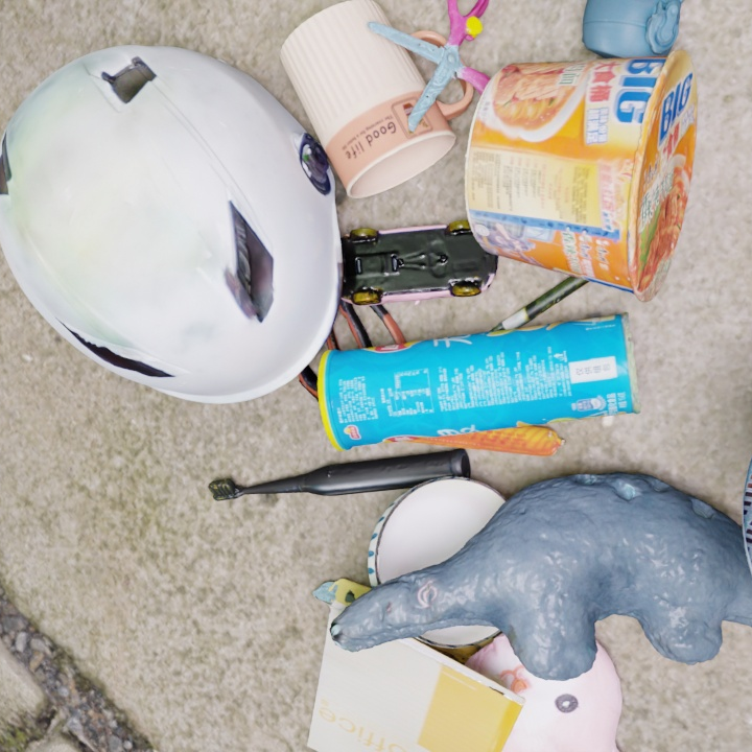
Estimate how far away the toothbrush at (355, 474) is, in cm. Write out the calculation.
Edges: (212, 494), (469, 464)
True size across the view: about 19.8 cm
Size in the image = sqrt((469 - 212)^2 + (494 - 464)^2) = 259 px
Focal length: about 960 px
Depth = focal length * true size / size in the image = 960 * 19.8 / 259 = 73.4 cm
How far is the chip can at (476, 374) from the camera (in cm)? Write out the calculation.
Edges: (318, 403), (633, 364)
True size across the view: about 21.7 cm
Size in the image = sqrt((633 - 318)^2 + (403 - 364)^2) = 317 px
Depth = focal length * true size / size in the image = 960 * 21.7 / 317 = 65.7 cm
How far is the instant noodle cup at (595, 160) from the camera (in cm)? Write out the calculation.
Edges: (639, 58), (639, 299)
True size across the view: about 15.1 cm
Size in the image = 299 - 58 = 241 px
Depth = focal length * true size / size in the image = 960 * 15.1 / 241 = 60.1 cm
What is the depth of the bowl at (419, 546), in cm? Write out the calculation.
Edges: (446, 478), (446, 651)
True size across the view: about 12.4 cm
Size in the image = 651 - 478 = 173 px
Depth = focal length * true size / size in the image = 960 * 12.4 / 173 = 68.8 cm
